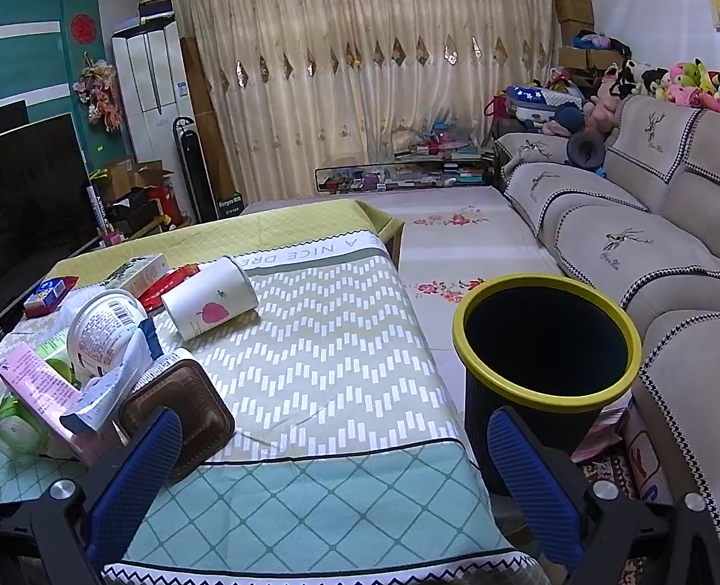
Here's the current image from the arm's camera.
Figure out whether the surface at (339, 26) or the surface at (397, 314) is nearer the camera. The surface at (397, 314)
Figure out whether the surface at (138, 449) or the surface at (157, 385) is nearer the camera. The surface at (138, 449)
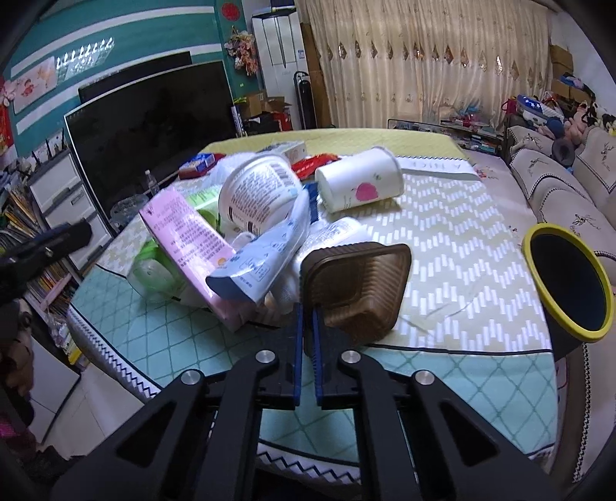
Figure out whether the surface at (290, 352) or the surface at (215, 331) is nearer the camera. The surface at (290, 352)
Figure out whether the surface at (443, 241) or the surface at (409, 314) is nearer the camera. The surface at (409, 314)
